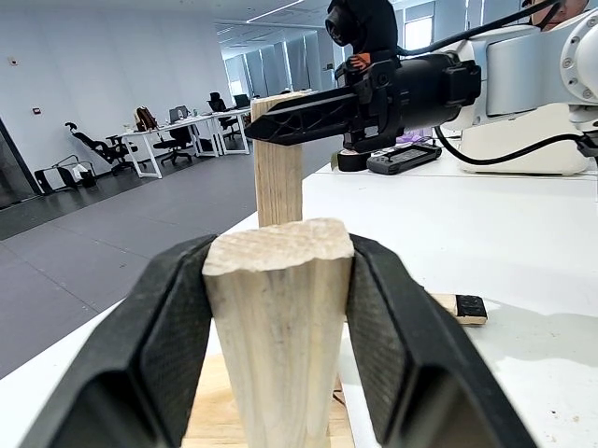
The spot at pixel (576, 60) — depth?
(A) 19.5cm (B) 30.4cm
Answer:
A
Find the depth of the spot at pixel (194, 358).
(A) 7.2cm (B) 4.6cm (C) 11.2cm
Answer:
A
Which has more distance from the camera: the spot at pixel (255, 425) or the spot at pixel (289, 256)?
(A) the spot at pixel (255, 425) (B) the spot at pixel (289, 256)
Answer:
A
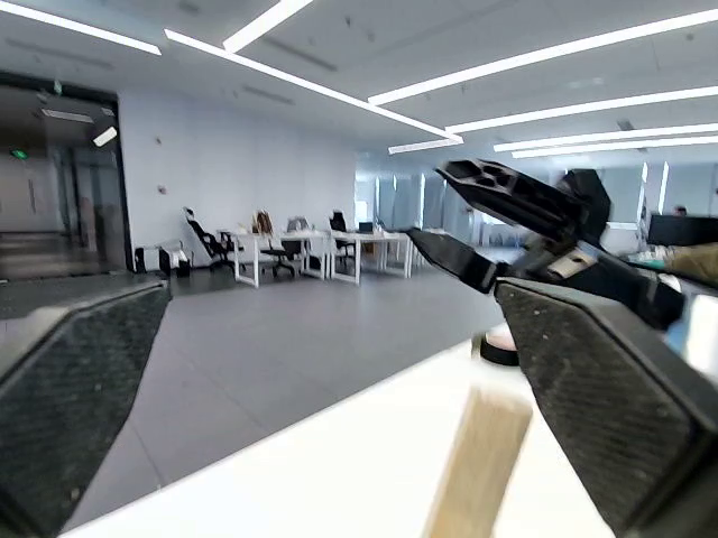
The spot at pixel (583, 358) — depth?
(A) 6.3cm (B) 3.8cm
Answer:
A
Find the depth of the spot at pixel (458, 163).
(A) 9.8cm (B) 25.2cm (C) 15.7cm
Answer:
B
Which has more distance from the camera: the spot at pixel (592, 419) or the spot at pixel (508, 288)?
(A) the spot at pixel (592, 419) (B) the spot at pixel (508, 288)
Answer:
B
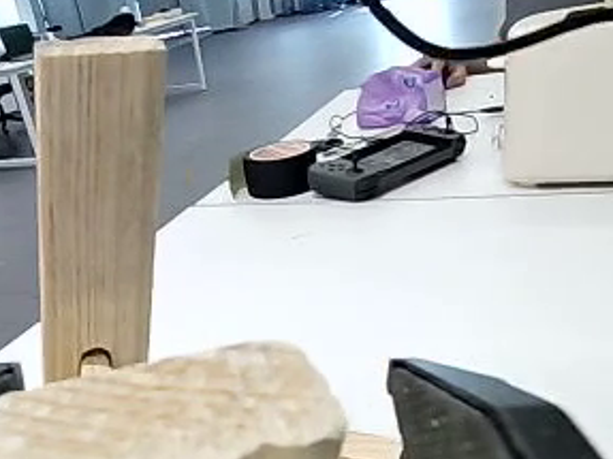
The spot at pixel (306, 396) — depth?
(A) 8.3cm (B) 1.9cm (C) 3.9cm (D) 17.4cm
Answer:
A
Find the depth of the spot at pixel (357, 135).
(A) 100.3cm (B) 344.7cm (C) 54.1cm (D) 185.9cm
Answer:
A
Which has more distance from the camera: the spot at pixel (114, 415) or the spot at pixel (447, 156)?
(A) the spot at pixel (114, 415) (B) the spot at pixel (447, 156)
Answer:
B
